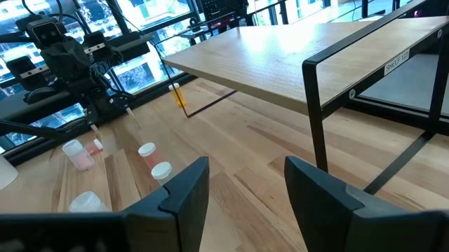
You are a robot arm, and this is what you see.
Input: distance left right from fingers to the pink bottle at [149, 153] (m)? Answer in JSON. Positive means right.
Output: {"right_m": -0.134}
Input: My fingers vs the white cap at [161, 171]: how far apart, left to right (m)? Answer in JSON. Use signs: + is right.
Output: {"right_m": -0.098}
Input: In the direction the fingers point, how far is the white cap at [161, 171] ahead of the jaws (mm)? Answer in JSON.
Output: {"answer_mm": 158}
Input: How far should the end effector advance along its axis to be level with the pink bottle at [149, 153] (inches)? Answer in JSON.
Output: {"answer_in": 8.5}
